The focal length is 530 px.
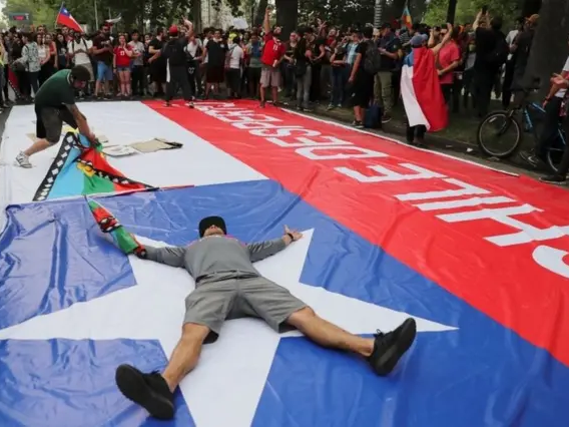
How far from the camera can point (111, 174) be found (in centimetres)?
608

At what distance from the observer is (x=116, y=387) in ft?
9.33

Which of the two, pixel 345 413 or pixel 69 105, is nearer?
pixel 345 413

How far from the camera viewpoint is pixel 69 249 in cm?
446

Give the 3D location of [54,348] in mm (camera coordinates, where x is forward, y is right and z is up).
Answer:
(3134, -1363, -799)

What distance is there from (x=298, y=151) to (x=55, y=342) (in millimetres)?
5518

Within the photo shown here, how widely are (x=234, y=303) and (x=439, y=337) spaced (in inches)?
52.2

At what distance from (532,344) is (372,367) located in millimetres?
1129

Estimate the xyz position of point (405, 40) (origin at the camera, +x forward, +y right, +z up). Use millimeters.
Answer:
(10889, 2450, 3510)

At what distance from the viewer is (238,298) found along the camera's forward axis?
3.40 m

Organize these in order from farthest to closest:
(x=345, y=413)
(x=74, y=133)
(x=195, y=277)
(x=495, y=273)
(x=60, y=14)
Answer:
(x=60, y=14)
(x=74, y=133)
(x=495, y=273)
(x=195, y=277)
(x=345, y=413)

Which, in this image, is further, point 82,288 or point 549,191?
point 549,191

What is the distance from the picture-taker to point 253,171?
704 cm

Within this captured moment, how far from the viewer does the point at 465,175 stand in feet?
23.4

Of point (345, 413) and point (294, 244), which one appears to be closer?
point (345, 413)

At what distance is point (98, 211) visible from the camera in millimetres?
4546

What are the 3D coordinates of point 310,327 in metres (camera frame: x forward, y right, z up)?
(3.20, 0.15, -0.68)

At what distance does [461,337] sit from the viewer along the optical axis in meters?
3.46

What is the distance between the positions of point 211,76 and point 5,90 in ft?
16.3

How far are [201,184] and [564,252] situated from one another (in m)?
3.88

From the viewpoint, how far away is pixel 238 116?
11.5 m

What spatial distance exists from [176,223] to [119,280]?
1.32 metres

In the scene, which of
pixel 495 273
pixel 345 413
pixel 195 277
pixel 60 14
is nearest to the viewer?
pixel 345 413
